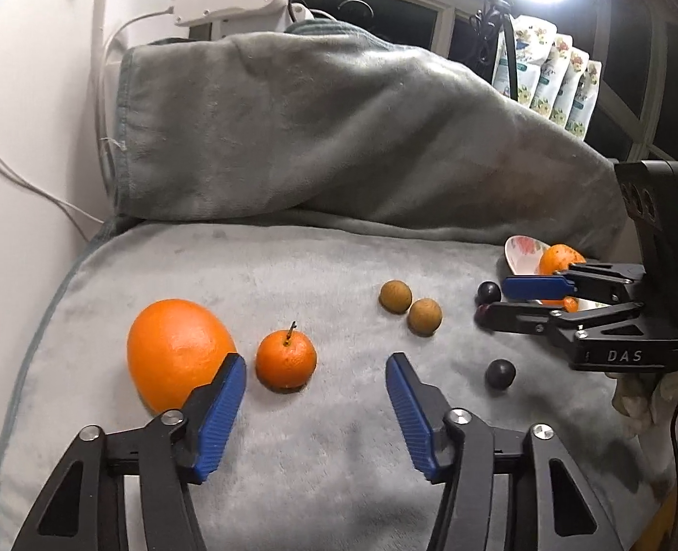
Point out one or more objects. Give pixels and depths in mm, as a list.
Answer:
- small tangerine (287,360): 165 mm
- heaped grey blanket (347,129): 254 mm

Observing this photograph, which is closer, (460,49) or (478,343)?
(478,343)

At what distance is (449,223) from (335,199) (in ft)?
0.494

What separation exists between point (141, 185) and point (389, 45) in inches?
11.30

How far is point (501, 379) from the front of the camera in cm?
19.2

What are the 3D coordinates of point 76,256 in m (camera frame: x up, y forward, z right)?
(0.021, 0.213, -0.262)

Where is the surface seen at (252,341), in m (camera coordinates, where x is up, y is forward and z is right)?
(-0.046, 0.197, -0.059)

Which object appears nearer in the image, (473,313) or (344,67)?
(344,67)

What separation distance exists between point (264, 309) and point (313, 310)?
0.123ft

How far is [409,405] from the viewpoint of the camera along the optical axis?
85 millimetres

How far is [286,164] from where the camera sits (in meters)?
0.266

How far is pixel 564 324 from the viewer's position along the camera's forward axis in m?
0.129

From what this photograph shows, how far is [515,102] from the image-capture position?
26.9 centimetres

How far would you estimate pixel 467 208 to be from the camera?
13.47 inches

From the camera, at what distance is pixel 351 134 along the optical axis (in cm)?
25.6

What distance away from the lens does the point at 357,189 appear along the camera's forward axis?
0.314 m

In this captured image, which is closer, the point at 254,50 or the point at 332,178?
the point at 254,50

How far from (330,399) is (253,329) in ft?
0.245
